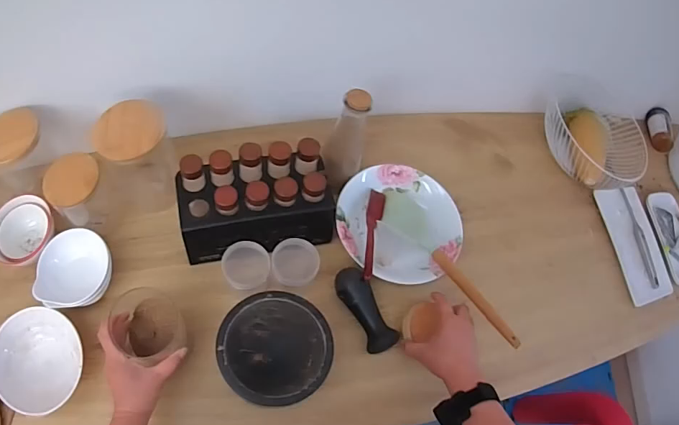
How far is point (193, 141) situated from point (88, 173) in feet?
0.822

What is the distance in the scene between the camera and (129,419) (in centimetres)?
40.6

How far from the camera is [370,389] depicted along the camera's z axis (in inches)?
22.32

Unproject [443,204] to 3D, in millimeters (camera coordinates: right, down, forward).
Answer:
(164, -15, 685)

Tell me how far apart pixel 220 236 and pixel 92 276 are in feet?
0.610

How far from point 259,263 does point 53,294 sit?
0.296 m

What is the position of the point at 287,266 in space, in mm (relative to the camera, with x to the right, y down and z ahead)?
(-71, 74, 603)

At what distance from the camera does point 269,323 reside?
0.534m

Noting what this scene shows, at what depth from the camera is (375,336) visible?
57.5cm

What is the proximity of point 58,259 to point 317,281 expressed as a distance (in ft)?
1.208

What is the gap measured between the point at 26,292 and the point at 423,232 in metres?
0.619

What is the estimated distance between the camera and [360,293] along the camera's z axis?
23.35 inches

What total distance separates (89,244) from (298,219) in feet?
0.955

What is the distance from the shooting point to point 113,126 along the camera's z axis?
51.4 cm

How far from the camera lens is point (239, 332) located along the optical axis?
52.0 cm

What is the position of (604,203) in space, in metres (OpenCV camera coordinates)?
(0.571, -0.038, 0.822)

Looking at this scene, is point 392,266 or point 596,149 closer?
point 392,266

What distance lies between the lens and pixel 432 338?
0.566 meters

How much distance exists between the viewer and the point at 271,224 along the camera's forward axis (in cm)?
58.3
